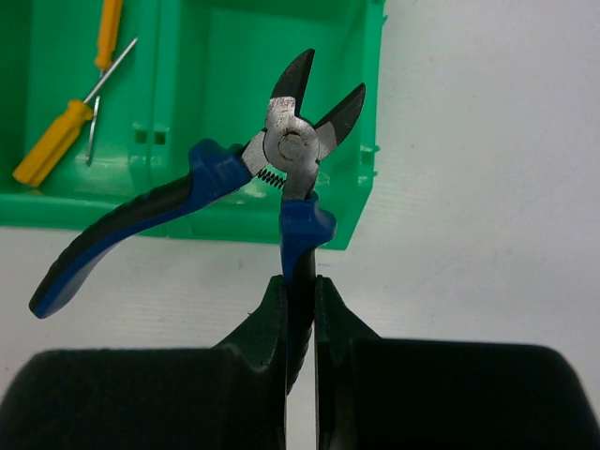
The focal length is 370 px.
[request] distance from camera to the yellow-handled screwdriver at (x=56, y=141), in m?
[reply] 0.243
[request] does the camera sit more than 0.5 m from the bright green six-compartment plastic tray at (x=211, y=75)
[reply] no
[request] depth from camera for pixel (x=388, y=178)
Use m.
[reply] 0.286
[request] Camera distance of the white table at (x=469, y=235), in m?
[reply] 0.293
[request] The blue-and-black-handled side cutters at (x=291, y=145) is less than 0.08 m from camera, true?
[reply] no
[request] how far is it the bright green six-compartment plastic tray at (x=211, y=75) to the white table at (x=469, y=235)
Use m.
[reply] 0.232
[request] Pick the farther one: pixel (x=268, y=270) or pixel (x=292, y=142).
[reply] pixel (x=268, y=270)
